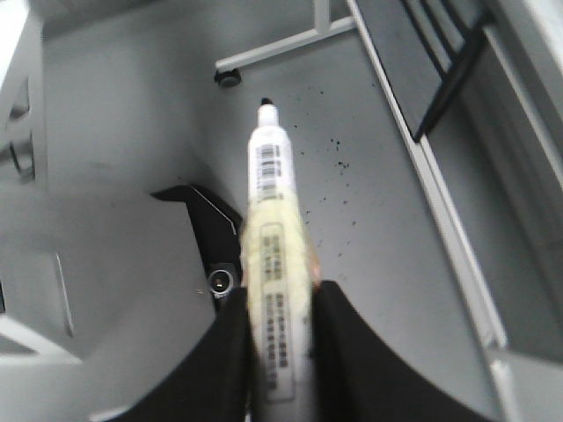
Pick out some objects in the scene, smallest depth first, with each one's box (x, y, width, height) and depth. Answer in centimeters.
1. white metal frame: [0, 0, 47, 187], 39.2 cm
2. white metal frame: [347, 0, 216, 422], 51.4 cm
3. white metal frame: [216, 0, 139, 72], 106.0 cm

